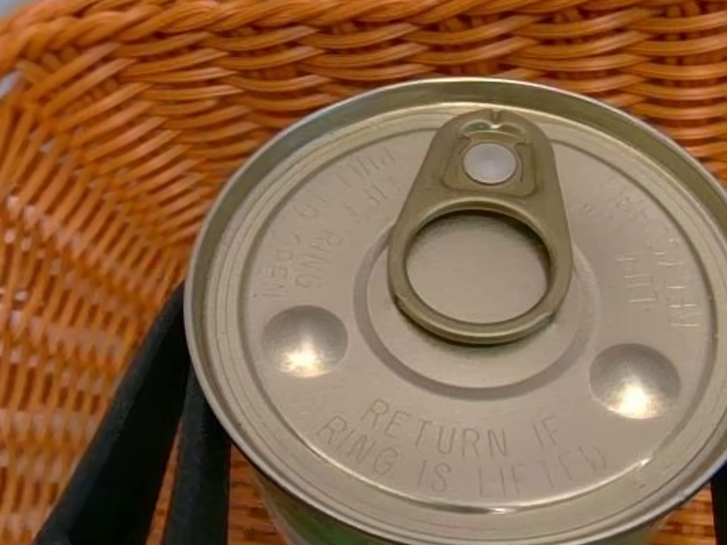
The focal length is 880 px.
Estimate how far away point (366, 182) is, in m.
0.110
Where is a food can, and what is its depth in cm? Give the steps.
Location: (485, 311)
Edges: (262, 148), (668, 512)
Size in the image = √((668 − 262)² + (512 − 148)²) = 545 px
Actual size ≈ 6.4 cm
Distance = focal length × actual size / size in the image = 880 × 6.4 / 545 = 10.3 cm
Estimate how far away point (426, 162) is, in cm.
10.7
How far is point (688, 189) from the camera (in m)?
0.110
